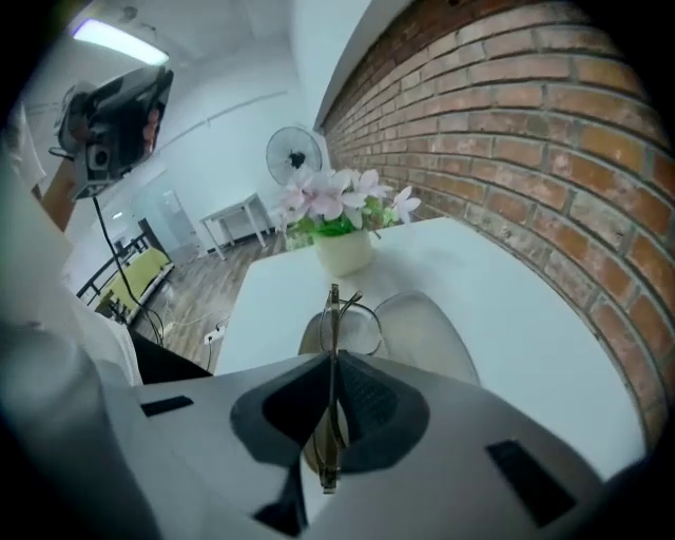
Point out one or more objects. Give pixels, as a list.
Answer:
- thin-framed glasses [332,317]
- open grey glasses case [417,326]

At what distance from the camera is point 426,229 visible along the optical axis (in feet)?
1.26

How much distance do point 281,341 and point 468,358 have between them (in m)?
0.24

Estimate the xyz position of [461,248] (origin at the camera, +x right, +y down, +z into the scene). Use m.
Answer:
(0.276, -0.049, 0.302)

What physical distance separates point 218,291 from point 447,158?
84.53 inches

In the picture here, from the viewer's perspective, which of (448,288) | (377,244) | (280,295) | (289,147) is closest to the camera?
(448,288)

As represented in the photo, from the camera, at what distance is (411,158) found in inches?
19.41

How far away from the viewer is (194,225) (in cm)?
221.0

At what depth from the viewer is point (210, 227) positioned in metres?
2.25

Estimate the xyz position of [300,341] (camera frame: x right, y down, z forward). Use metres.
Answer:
(-0.052, 0.099, 0.208)

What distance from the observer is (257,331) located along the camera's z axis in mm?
229

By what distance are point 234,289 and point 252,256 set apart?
621mm

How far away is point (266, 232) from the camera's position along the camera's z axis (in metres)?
2.57

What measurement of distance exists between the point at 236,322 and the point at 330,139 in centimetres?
208.2

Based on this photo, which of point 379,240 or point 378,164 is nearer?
point 379,240

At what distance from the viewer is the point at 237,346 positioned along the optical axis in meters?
0.21

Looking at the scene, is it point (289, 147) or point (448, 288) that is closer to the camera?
point (448, 288)

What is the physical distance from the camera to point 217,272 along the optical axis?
1911 mm
